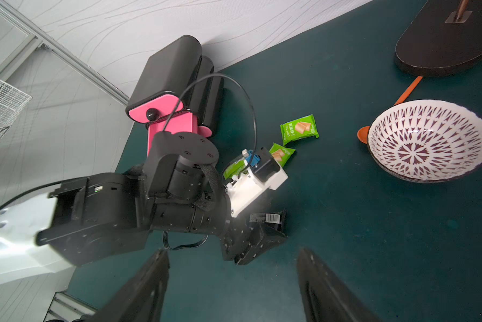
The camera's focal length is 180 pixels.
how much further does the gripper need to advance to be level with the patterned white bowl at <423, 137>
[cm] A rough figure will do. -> 20 cm
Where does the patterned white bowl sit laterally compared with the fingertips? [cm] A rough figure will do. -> right by 29 cm
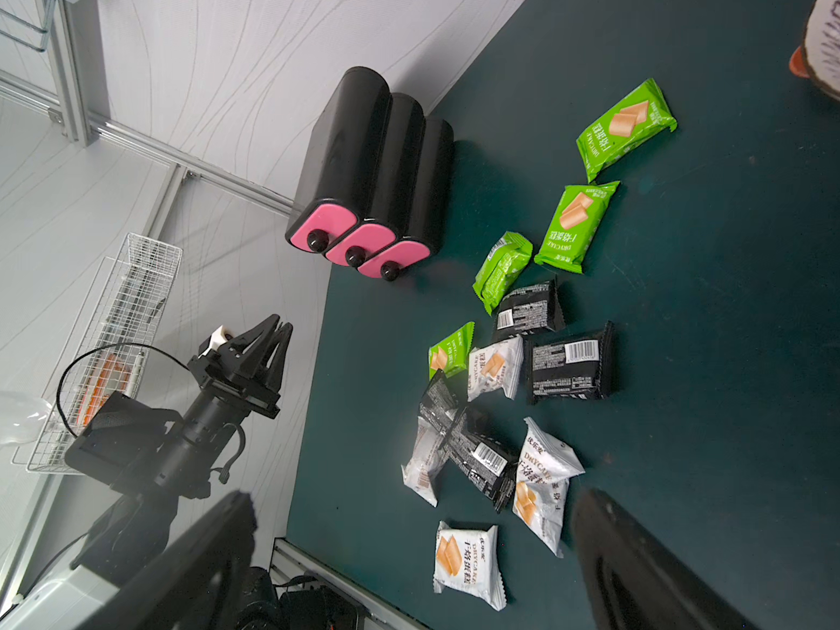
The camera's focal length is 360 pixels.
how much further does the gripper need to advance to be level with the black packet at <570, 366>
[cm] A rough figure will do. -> 18 cm
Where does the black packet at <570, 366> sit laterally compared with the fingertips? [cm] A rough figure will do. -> right by 13 cm
